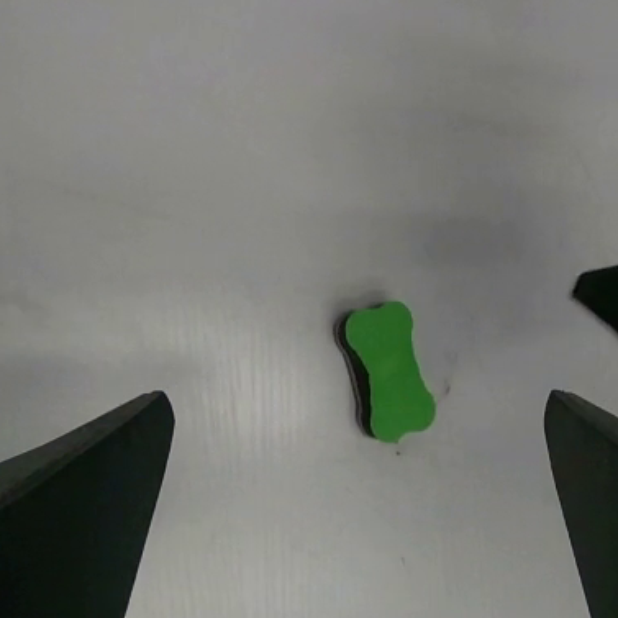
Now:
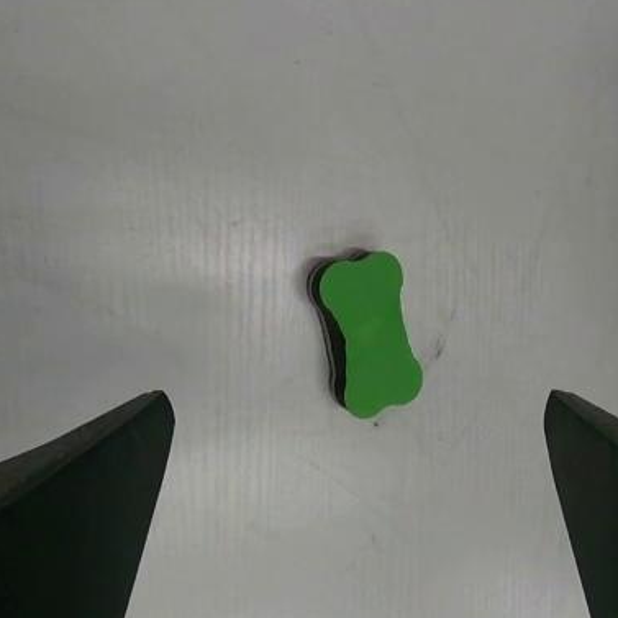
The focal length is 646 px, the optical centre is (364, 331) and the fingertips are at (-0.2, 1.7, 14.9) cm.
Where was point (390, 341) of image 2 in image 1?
[406, 376]
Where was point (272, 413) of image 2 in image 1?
[309, 442]
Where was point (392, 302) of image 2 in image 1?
[405, 342]
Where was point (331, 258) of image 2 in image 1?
[354, 309]
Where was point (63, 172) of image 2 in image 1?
[139, 245]
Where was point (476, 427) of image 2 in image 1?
[485, 454]
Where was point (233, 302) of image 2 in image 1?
[274, 347]
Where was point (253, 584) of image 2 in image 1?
[295, 603]
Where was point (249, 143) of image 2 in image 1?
[284, 219]
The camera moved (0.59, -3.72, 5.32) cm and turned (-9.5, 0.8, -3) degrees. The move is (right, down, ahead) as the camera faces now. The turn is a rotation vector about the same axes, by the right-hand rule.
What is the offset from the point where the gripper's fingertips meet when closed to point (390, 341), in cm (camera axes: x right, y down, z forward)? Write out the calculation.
In image 1: (406, 376)
Lens distortion: small
With the camera's turn undone = (406, 376) rotated by (9.5, -0.8, 3) degrees = (397, 271)
Parallax in y = 271 − 341 = -70 px
Pixels from centre = 271 − 331 = -60 px
Depth = (focal length × move down − pixels from centre × move ahead) / parallax = (646 × (-3.72) − (-60) × 5.32) / (-70) = (-2403.12 − (-319.2)) / (-70) = -2083.92 / (-70) = 29.8 cm
Right of the camera = (x − centre x) × depth / focal length = (390 − 364) × 29.8 / 646 = 1.2 cm
Down from the camera = (y − centre y) × depth / focal length = (341 − 331) × 29.8 / 646 = 0.5 cm
From the fingertips = (right, down, depth) − fingertips = (1.2, 0.5, 29.8) − (-0.2, 1.7, 14.9) = (1.4, -1.2, 14.9) cm
Between the fingers? no
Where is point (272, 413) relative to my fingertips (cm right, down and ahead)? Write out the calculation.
In image 1: (309, 442)
Lens distortion: small
With the camera's turn undone = (309, 442) rotated by (9.5, -0.8, 3) degrees = (298, 331)
Parallax in y = 331 − 413 = -82 px
Pixels from centre = 331 − 331 = 0 px
Depth = (focal length × move down − pixels from centre × move ahead) / parallax = (646 × (-3.72) − 0 × 5.32) / (-82) = (-2403.12 − 0) / (-82) = -2403.12 / (-82) = 29.3 cm
Right of the camera = (x − centre x) × depth / focal length = (272 − 364) × 29.3 / 646 = -4.2 cm
Down from the camera = (y − centre y) × depth / focal length = (413 − 331) × 29.3 / 646 = 3.7 cm
From the fingertips = (right, down, depth) − fingertips = (-4.2, 3.7, 29.3) − (-0.2, 1.7, 14.9) = (-4.0, 2.0, 14.4) cm
Between the fingers? no
